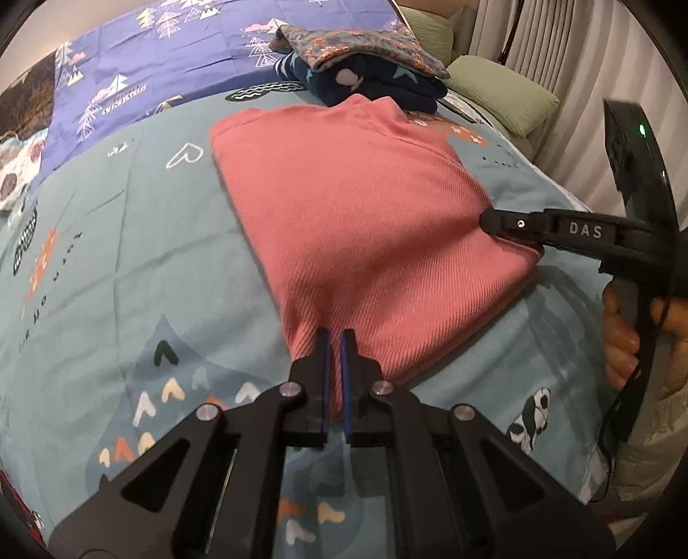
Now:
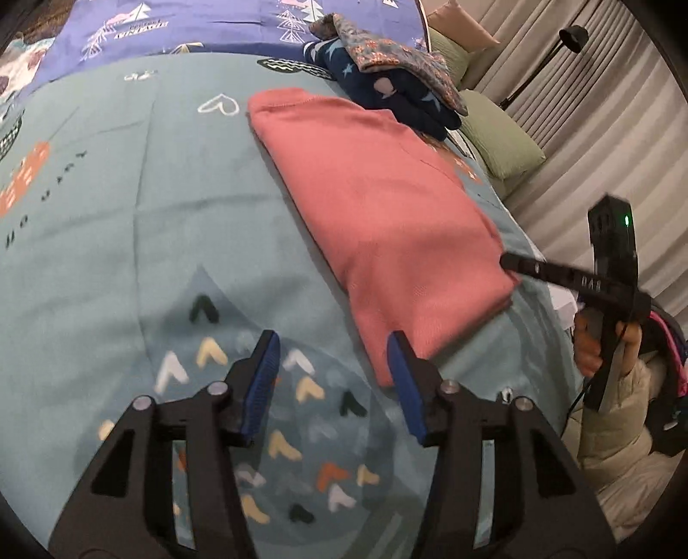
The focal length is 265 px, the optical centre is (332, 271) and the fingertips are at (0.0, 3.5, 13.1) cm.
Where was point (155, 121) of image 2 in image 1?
[131, 188]
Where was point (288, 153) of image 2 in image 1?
[241, 183]
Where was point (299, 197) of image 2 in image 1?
[251, 226]
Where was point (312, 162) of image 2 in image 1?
[263, 185]
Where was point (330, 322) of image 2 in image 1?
[282, 350]
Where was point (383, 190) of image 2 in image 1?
[342, 193]
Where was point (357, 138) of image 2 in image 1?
[314, 142]
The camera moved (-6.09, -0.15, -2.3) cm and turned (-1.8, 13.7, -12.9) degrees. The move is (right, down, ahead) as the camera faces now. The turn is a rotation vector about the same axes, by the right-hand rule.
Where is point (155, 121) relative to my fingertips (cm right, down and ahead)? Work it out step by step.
Match in image 1: (131, 188)
Lens distortion: too large to triangulate
Depth by eye ≈ 16.8 cm
Right of the camera ≈ -15.8 cm
Down from the camera ≈ -13.4 cm
From the fingertips = (right, down, depth) − fingertips = (-15.8, -13.4, 16.8) − (0.0, 3.5, 13.1) = (-15.8, -16.9, 3.7) cm
Would closing now pinch that exact spot? no
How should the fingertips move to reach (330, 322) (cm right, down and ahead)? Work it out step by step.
Match in image 1: (282, 350)
Lens distortion: small
Without the rotation = (282, 350) rotated by (1.8, -13.7, 12.9) degrees = (196, 326)
Shift in x = 196 − 330 = -134 px
Pixels from centre = 196 − 332 = -136 px
Depth = (focal length × move right − pixels from centre × move ahead) / shift = (265 × (-6.09) − (-136) × (-2.3)) / (-134) = (-1613.85 − 312.8) / (-134) = -1926.65 / (-134) = 14.4 cm
Right of the camera = (x − centre x) × depth / focal length = (330 − 332) × 14.4 / 265 = -0.1 cm
Down from the camera = (y − centre y) × depth / focal length = (322 − 271) × 14.4 / 265 = 2.8 cm
From the fingertips = (right, down, depth) − fingertips = (-0.1, 2.8, 14.4) − (0.0, 3.5, 13.1) = (-0.1, -0.7, 1.3) cm
Would closing now pinch that exact spot? maybe
